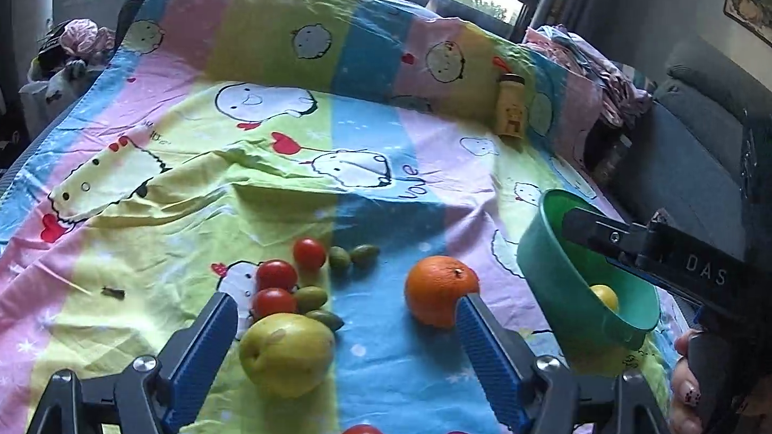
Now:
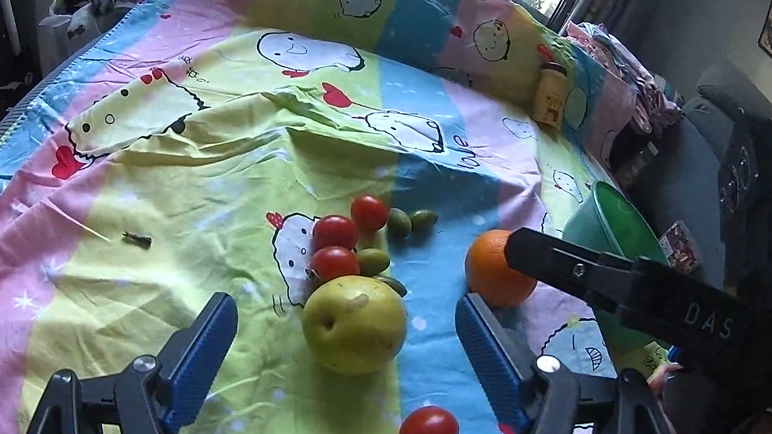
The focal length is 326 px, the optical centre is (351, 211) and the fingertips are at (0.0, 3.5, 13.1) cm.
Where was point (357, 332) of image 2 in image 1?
[280, 361]
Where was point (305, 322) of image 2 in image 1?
[240, 355]
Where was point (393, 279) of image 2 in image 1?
[329, 313]
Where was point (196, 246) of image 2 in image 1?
[159, 296]
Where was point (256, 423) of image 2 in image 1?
out of view
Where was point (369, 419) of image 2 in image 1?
out of view
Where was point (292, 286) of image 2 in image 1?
[238, 325]
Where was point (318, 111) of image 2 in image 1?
[266, 162]
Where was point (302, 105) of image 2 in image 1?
[251, 158]
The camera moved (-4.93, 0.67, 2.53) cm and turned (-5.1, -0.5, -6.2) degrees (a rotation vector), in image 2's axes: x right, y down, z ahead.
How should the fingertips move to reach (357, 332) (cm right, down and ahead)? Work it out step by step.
In image 1: (280, 361)
Lens distortion: too large to triangulate
Estimated depth ≈ 14.1 cm
Right of the camera ≈ 0.3 cm
Down from the camera ≈ 5.5 cm
From the fingertips = (right, down, depth) − fingertips = (0.3, 5.5, 14.1) − (0.0, 3.5, 13.1) = (0.3, 2.0, 1.0) cm
Would the fingertips close on that exact spot? no
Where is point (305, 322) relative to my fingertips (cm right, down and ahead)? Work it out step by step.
In image 1: (240, 355)
Lens distortion: too large to triangulate
Estimated depth ≈ 15.4 cm
Right of the camera ≈ -2.3 cm
Down from the camera ≈ 5.5 cm
From the fingertips = (right, down, depth) − fingertips = (-2.3, 5.5, 15.4) − (0.0, 3.5, 13.1) = (-2.3, 2.0, 2.3) cm
Would the fingertips close on that exact spot? no
